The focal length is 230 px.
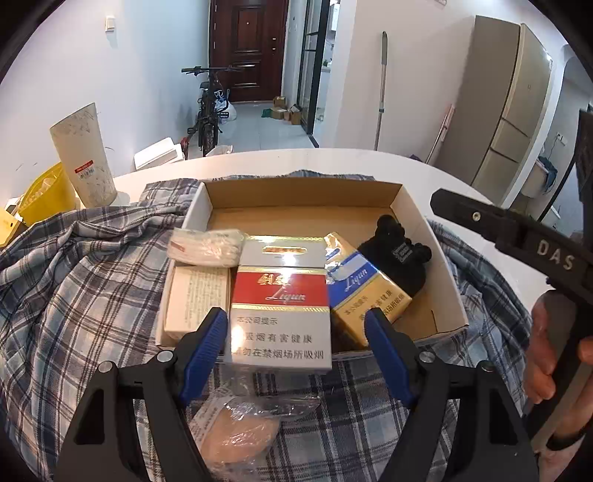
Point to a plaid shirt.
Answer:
(74,282)

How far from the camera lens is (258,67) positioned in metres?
2.778

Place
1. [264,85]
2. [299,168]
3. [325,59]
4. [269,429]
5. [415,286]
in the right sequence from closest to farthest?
[269,429], [415,286], [299,168], [325,59], [264,85]

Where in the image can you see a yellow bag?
[48,193]

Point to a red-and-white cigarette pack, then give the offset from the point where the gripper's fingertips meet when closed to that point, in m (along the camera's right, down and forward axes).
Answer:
(280, 315), offset (-0.008, 0.001, -0.010)

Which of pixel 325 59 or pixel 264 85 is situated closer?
pixel 325 59

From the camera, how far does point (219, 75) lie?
8.972 feet

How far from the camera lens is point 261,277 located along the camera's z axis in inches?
5.43

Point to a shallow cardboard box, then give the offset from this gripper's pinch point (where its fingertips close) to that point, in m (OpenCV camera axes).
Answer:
(304, 193), offset (0.010, -0.100, 0.125)

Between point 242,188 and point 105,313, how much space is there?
0.203m

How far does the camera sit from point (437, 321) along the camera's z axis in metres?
0.178

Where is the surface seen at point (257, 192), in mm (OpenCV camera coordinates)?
(-44, -65, 250)

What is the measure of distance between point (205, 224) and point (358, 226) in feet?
0.562

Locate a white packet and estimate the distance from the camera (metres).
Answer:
[204,245], 0.145 metres

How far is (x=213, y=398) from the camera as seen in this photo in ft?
0.343

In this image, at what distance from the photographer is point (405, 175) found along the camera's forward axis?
0.391 m

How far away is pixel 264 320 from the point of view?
119mm

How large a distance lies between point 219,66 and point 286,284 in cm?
405.3

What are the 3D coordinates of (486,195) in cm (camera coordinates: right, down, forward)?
(146.6, -42.3, 126.7)

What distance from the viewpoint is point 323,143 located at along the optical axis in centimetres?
160.0

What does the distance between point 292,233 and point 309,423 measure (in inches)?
7.17

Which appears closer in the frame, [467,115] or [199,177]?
[199,177]

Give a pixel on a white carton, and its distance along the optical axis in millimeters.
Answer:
(196, 297), 135 millimeters
